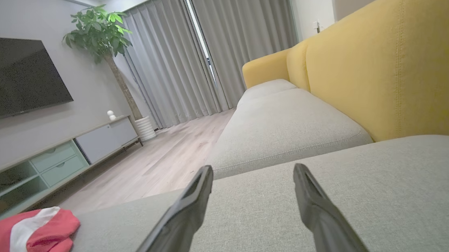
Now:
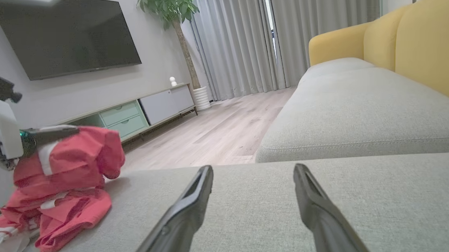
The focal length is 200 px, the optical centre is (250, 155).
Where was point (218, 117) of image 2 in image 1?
[165, 145]
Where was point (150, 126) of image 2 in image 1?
[90, 165]
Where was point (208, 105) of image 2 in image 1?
[153, 134]
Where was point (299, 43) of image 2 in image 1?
[235, 68]
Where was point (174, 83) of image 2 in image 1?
[113, 117]
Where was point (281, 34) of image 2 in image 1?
[216, 61]
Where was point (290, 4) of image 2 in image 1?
[220, 35]
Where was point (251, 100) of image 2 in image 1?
[197, 124]
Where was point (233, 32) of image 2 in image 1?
[169, 62]
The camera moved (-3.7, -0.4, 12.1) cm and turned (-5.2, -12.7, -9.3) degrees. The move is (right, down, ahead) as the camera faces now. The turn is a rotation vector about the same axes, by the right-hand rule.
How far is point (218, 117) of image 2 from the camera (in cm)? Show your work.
Match in image 1: (165, 145)
Lens distortion: small
Corrected for the turn = (165, 145) rotated by (5.2, 12.7, 9.3) degrees = (217, 118)
Disparity in x = 217 - 218 = -1 px, too small to triangulate
Depth by eye ≈ 255.6 cm
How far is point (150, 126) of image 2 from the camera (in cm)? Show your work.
Match in image 1: (90, 165)
Lens distortion: small
Corrected for the turn = (90, 165) rotated by (5.2, 12.7, 9.3) degrees = (154, 127)
Disparity in x = 154 - 150 = 4 px, too small to triangulate
Depth by eye ≈ 226.7 cm
